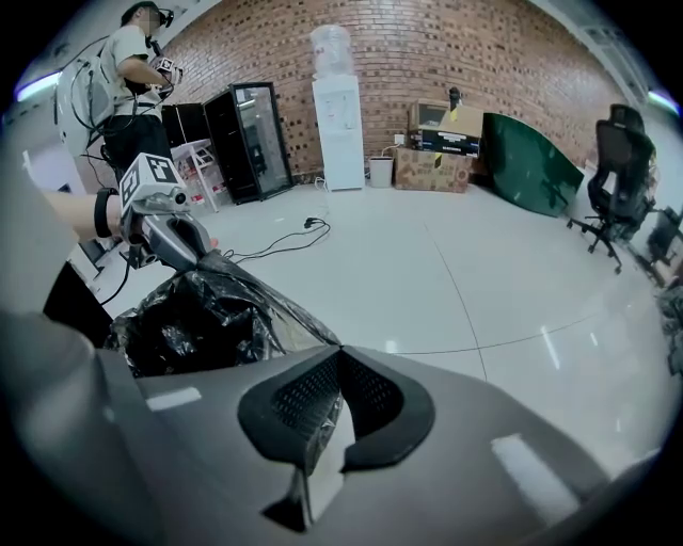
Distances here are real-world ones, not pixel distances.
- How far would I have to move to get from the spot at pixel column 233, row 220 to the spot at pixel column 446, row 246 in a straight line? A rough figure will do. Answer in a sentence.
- In the real scene, the spot at pixel column 233, row 220 and the spot at pixel column 446, row 246 are separated by 146 centimeters, point to point.
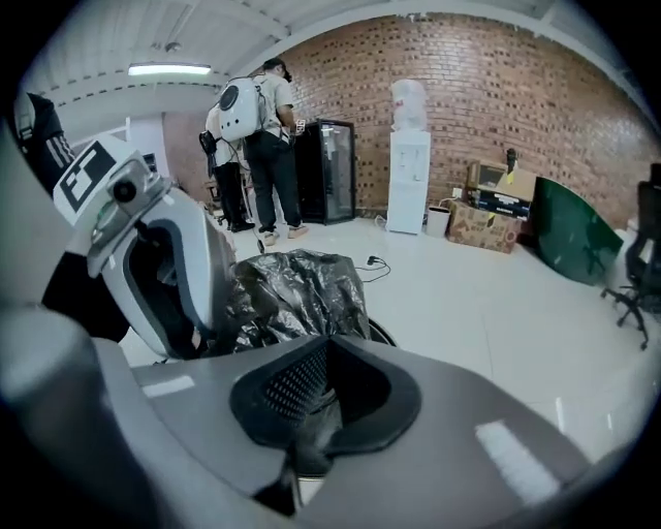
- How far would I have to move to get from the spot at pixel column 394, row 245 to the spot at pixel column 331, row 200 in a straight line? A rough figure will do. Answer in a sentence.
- In the real scene, the spot at pixel column 394, row 245 and the spot at pixel column 331, row 200 are separated by 85 centimeters, point to point.
